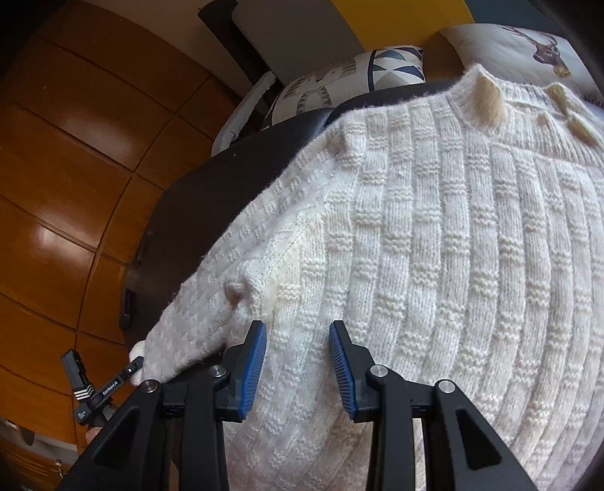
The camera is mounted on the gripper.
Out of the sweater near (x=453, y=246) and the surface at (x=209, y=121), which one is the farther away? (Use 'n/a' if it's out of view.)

surface at (x=209, y=121)

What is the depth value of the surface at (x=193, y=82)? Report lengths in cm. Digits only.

90.6

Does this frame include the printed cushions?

yes

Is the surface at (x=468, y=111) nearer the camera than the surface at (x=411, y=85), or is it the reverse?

surface at (x=468, y=111)

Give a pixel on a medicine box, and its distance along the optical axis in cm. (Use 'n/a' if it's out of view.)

n/a

